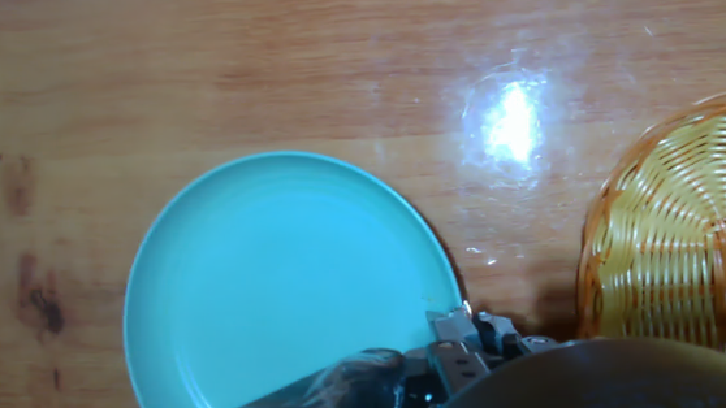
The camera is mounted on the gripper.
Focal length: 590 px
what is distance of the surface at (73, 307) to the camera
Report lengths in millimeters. 392mm
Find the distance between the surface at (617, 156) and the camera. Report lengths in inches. 12in
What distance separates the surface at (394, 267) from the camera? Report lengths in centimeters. 33cm
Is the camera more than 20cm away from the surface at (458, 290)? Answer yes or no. yes
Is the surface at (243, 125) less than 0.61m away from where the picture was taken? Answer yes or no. yes
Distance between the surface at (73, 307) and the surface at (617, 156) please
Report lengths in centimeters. 35cm
